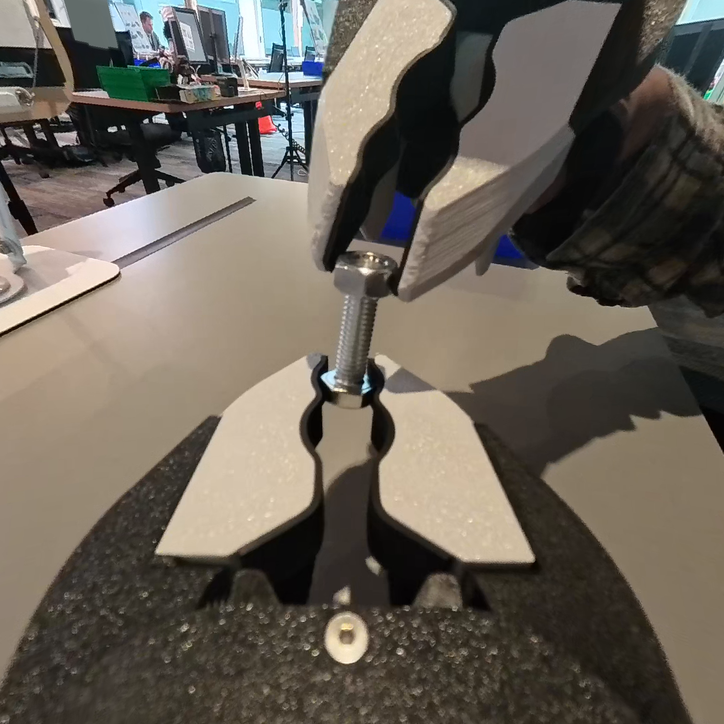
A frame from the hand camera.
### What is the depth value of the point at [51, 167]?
It's roughly 3591mm from the lens.

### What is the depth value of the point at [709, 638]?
It's roughly 166mm from the lens.

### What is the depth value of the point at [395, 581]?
It's roughly 175mm from the lens.

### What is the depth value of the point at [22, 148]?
It's roughly 3376mm from the lens.

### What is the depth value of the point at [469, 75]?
It's roughly 138mm from the lens.

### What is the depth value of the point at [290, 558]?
It's roughly 67mm from the lens.

